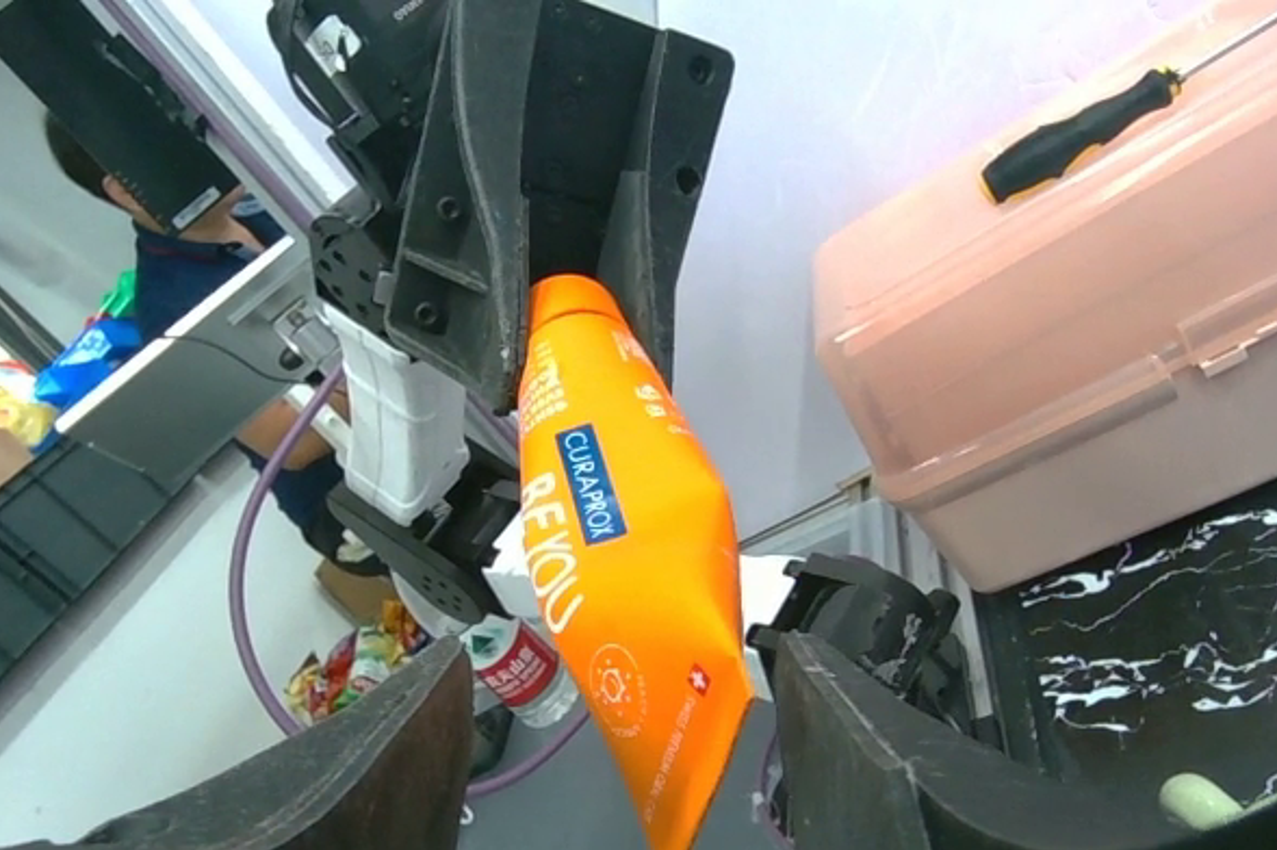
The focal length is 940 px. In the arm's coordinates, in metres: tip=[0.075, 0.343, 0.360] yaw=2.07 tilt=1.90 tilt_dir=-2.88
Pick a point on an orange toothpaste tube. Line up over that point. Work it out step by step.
Orange toothpaste tube: pixel (627, 510)
Going straight down, the gripper lands at: (589, 641)
Offset right in the picture ≈ 0.013 m
Offset up in the picture ≈ 0.016 m
Picture right, in the arm's axes = (cos(yaw), sin(yaw)) = (cos(2.07), sin(2.07)) = (-0.479, 0.878)
Picture up, in the arm's axes = (-sin(yaw), cos(yaw)) = (-0.878, -0.479)
Move = offset right * picture right + offset up * picture up = 0.013 * (-0.479, 0.878) + 0.016 * (-0.878, -0.479) = (-0.020, 0.004) m
Goal = tip + move = (0.075, 0.343) + (-0.020, 0.004) = (0.055, 0.347) m
Length of the move = sqrt((-0.020)^2 + 0.004^2) = 0.02040 m
Lined up before the move (within 0.02 m)? 0.02040 >= 0.02, so no
